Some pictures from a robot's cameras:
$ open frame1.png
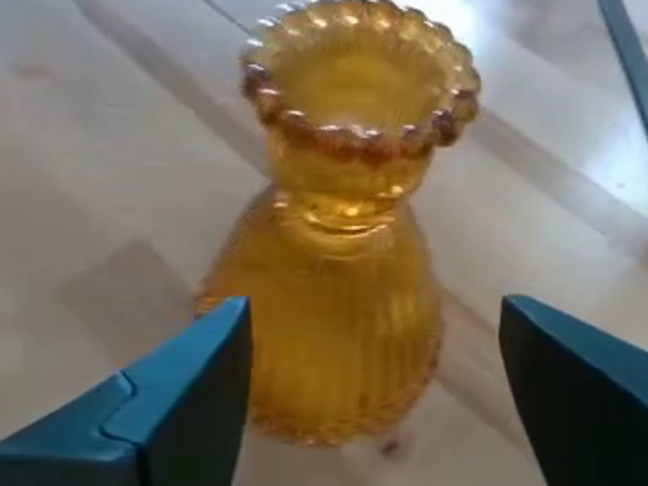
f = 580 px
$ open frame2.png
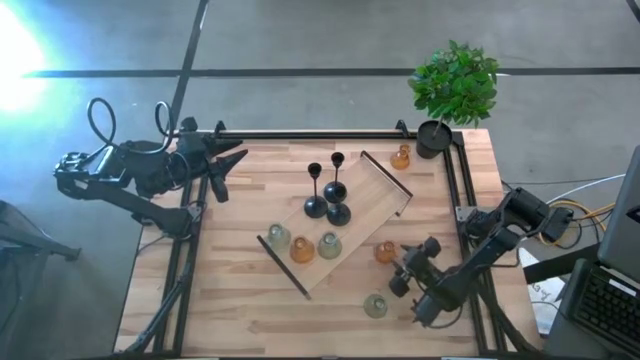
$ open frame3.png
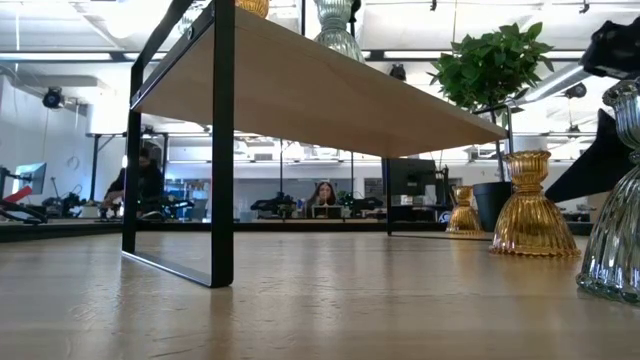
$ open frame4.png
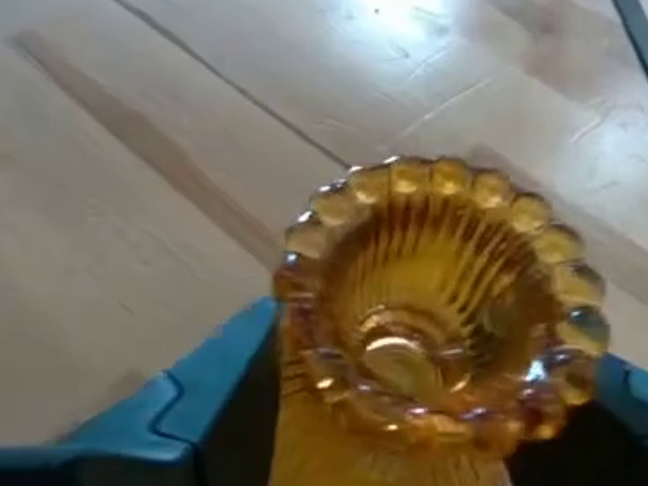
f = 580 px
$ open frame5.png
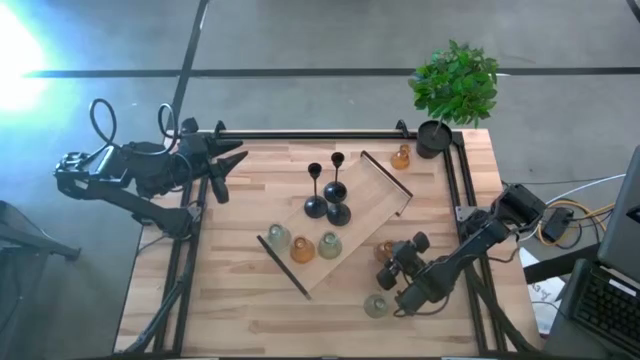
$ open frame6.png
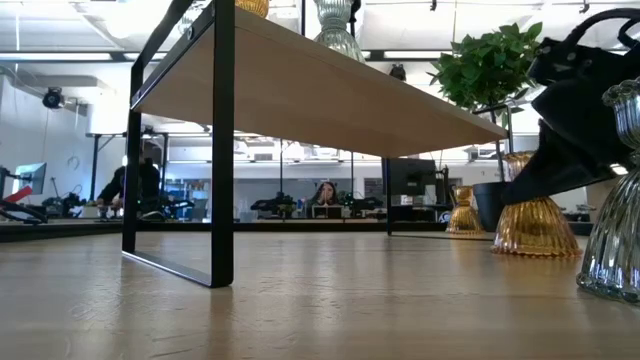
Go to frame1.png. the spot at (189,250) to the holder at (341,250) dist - 7.4 centimeters.
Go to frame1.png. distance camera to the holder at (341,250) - 11.8 centimeters.
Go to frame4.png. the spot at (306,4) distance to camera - 24.1 centimeters.
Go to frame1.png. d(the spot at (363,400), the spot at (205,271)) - 6.4 centimeters.
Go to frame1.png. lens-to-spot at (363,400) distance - 13.6 centimeters.
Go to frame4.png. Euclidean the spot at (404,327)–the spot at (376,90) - 14.4 centimeters.
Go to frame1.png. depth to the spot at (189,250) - 17.8 centimeters.
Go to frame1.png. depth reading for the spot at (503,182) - 20.2 centimeters.
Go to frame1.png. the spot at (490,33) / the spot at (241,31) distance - 10.7 centimeters.
